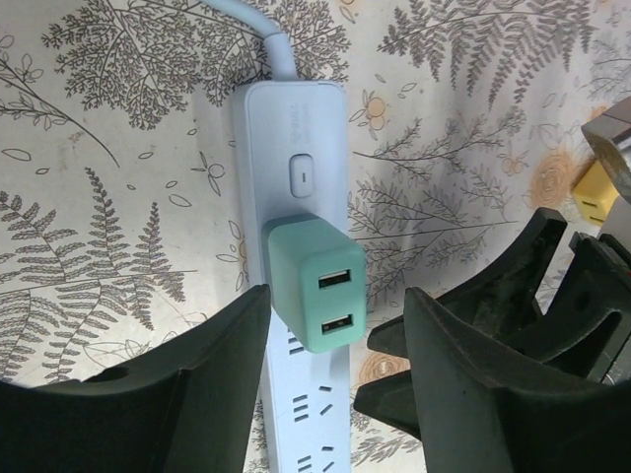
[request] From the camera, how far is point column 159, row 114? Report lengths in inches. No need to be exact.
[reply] 7
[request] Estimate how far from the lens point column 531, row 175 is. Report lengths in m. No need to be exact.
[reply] 0.27
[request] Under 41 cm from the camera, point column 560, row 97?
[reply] Yep
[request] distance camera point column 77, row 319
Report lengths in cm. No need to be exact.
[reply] 19
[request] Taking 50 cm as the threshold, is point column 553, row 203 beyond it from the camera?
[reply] Nope
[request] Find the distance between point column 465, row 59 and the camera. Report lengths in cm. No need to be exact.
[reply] 23
